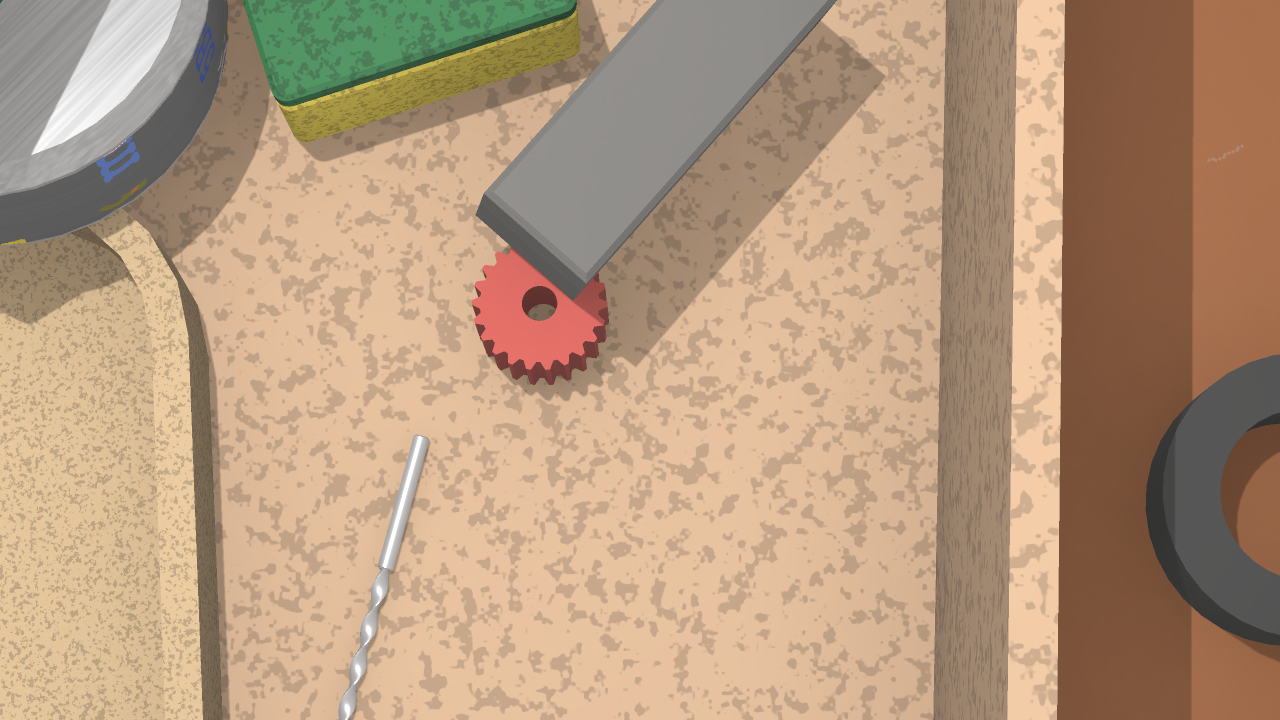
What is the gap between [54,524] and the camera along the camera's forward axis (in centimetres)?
54.8

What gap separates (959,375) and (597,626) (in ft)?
0.283

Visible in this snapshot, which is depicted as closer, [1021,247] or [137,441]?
[1021,247]

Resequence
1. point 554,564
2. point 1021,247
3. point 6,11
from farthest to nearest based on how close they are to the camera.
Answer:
point 554,564, point 6,11, point 1021,247

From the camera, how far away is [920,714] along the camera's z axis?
54.5cm

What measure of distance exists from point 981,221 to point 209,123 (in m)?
0.162

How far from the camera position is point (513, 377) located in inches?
21.82

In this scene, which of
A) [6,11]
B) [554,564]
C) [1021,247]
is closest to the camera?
[1021,247]

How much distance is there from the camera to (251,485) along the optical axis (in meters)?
0.553

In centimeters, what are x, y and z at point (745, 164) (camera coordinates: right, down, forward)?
(2.0, -3.8, 56.2)

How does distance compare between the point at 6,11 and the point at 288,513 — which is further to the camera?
the point at 288,513

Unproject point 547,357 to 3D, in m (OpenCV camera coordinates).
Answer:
(-0.017, 0.000, 0.538)

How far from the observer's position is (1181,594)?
55.0 centimetres

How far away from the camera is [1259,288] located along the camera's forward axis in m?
0.561

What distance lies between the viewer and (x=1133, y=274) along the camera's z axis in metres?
0.561

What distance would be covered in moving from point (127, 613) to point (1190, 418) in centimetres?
20.2

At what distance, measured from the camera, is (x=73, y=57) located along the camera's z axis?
507 millimetres

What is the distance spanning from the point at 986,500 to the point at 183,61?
0.531 ft

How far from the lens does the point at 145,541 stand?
1.797 ft

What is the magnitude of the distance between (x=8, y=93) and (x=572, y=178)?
0.326 feet

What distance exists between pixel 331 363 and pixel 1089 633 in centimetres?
15.3

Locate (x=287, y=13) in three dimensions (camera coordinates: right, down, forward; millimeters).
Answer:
(-65, -64, 533)

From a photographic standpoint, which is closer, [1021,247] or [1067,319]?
[1021,247]
